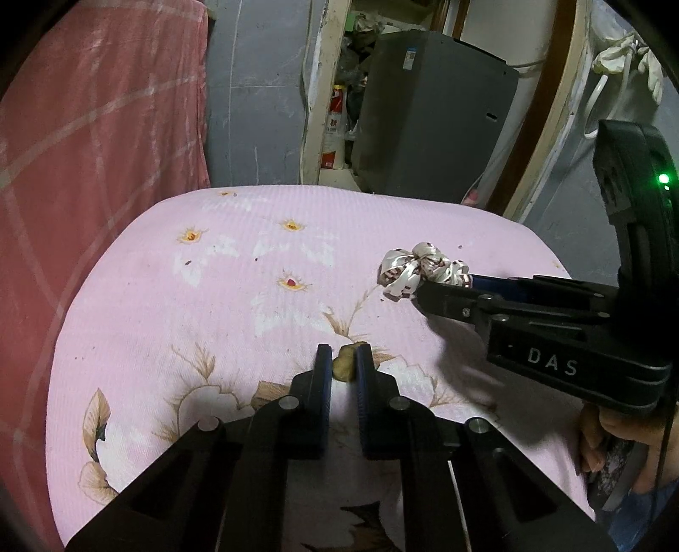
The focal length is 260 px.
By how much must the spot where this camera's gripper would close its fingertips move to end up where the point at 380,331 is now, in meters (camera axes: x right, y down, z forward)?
(0.021, -0.011, 0.006)

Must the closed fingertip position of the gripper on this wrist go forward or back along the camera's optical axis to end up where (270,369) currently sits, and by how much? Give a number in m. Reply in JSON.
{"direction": "back", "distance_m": 0.025}

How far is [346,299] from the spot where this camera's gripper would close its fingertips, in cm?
3.1

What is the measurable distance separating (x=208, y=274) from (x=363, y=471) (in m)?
0.12

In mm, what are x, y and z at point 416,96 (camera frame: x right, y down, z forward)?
(268, -674, 718)

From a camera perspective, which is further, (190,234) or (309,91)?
(309,91)

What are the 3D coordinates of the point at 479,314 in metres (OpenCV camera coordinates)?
(0.067, 0.014, 0.113)

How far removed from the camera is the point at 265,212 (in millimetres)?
179

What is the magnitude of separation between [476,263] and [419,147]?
896mm

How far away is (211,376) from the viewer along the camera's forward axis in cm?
9.6

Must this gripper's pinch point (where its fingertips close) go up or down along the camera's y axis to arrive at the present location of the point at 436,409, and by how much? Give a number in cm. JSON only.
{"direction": "down", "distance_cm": 2.2}

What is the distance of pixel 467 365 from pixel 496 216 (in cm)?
22.2

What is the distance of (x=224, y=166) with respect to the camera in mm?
490

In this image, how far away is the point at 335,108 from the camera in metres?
1.17

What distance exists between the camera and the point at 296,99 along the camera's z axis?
42.0cm

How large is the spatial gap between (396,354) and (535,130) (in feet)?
3.06

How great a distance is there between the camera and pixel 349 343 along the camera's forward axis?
0.12 m

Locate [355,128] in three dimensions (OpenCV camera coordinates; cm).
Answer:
(8.0, -88.8, 126.9)

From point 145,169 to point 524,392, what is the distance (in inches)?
15.24

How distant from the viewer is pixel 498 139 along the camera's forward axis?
0.89 meters

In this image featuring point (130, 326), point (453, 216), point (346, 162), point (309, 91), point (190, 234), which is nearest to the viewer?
point (130, 326)

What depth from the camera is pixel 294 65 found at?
0.36 m

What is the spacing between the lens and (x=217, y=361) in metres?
0.10

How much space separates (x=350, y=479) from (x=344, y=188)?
52.41 inches

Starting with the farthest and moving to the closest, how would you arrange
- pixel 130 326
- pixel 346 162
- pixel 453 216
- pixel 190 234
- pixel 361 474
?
pixel 346 162
pixel 453 216
pixel 190 234
pixel 130 326
pixel 361 474

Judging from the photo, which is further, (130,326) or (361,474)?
(130,326)

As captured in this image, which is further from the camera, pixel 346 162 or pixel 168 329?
pixel 346 162
